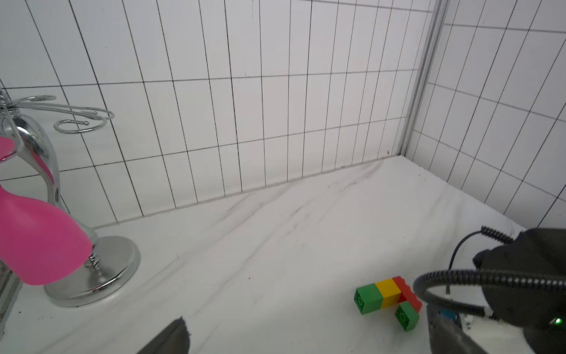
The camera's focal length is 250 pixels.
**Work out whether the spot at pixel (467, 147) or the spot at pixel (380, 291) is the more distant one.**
The spot at pixel (467, 147)

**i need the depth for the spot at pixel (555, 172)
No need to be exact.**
567 millimeters

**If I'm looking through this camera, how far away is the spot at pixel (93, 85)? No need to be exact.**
501 millimeters

